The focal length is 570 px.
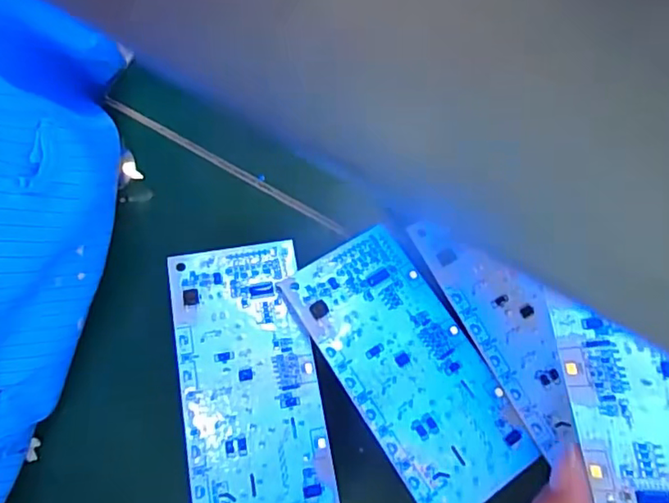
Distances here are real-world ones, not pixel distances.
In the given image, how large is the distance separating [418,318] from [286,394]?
0.064m

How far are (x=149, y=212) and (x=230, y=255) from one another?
0.175 feet

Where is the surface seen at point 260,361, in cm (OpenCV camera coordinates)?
(-3.1, 4.6, 24.4)

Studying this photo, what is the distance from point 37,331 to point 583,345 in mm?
198

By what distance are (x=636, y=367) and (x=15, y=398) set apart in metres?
0.220

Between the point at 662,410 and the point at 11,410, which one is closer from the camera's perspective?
the point at 662,410

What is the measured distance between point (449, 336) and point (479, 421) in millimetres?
35

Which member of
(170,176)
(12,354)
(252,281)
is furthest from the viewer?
(170,176)

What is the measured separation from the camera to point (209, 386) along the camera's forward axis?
0.238 meters

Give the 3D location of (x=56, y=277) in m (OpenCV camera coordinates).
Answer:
(-0.109, 0.010, 0.226)

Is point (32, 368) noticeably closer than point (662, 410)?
No

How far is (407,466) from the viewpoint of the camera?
0.738 ft

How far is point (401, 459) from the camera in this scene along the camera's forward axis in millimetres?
226

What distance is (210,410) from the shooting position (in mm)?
235

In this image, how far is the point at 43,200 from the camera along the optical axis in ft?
0.676

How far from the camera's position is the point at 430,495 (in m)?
0.221

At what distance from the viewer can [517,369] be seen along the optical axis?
0.236 m

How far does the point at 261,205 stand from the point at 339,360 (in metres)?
0.087

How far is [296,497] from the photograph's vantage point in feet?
0.756

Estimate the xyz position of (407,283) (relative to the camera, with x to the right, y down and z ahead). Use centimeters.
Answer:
(3.2, 1.4, 25.3)

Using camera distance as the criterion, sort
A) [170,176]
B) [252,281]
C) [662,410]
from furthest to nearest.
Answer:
1. [170,176]
2. [252,281]
3. [662,410]

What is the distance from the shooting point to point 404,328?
24.5 centimetres
